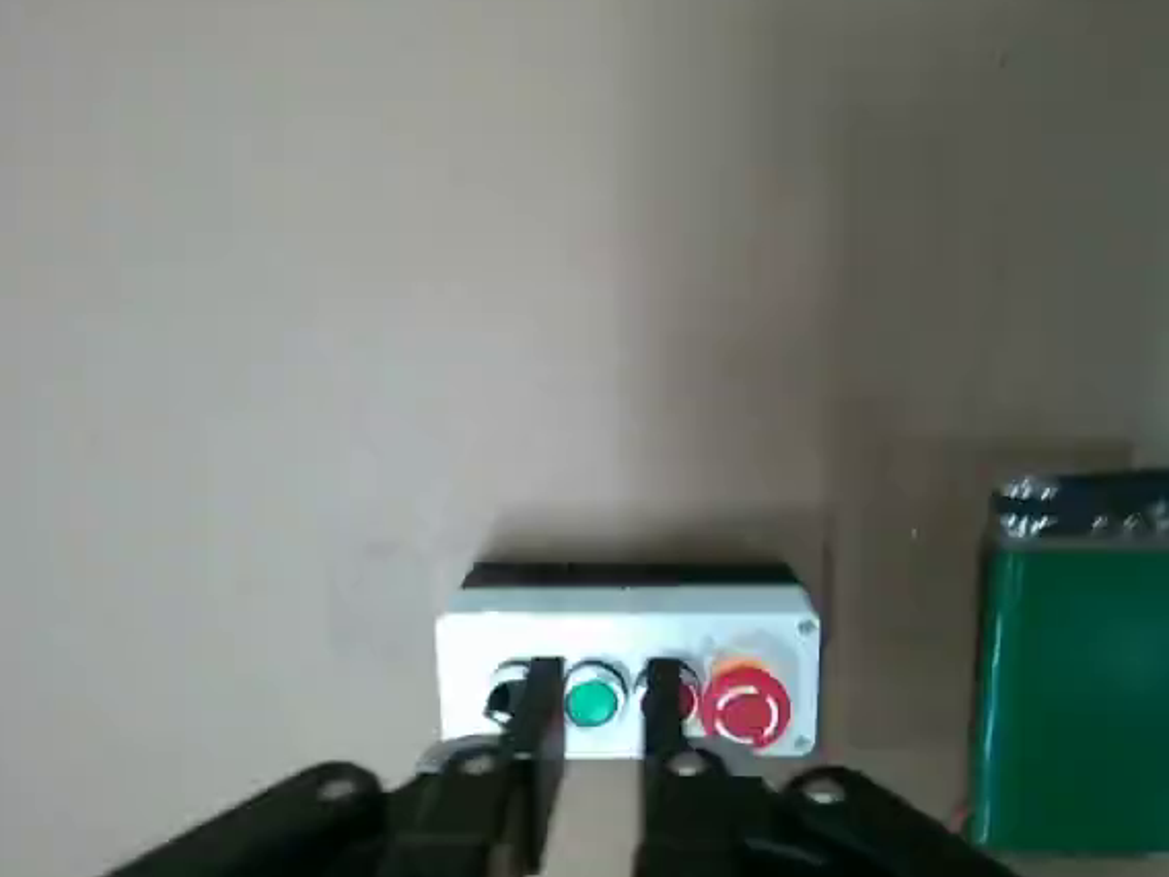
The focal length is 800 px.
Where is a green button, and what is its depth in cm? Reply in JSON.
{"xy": [589, 703], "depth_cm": 34.8}
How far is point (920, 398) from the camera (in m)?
0.399
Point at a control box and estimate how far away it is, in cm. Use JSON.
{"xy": [739, 624], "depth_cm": 35.2}
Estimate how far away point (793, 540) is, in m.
0.414
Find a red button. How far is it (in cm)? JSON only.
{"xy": [744, 703], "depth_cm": 33.9}
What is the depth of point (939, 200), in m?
0.379
